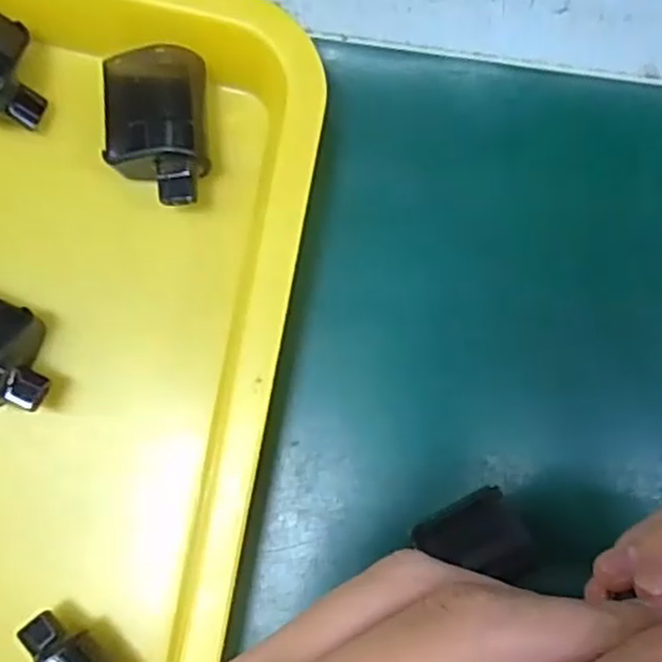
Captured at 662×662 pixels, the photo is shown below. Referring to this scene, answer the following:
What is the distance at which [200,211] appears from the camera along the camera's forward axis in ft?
1.029

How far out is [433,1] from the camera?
1.061 feet

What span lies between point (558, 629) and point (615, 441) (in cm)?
20.1

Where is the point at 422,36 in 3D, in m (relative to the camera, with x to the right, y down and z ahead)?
(0.042, -0.121, 0.322)

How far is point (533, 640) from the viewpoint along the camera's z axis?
10.9cm

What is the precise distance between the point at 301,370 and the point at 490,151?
12.3 cm

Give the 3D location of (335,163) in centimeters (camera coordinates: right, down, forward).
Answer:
(0.6, -6.7, 31.7)

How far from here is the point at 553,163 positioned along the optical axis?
0.308m

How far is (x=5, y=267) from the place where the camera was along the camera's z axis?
1.021 ft

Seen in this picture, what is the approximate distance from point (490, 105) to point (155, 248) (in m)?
0.151

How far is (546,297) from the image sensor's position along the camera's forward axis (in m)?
0.311

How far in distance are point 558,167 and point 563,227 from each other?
0.025 m

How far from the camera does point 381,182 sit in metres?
0.315

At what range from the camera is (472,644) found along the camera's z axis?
0.107 meters

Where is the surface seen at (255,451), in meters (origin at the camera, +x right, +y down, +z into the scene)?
(-0.025, 0.045, 0.266)

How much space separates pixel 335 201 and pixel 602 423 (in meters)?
0.148

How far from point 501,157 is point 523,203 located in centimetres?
2.1

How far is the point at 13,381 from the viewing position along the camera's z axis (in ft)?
0.941
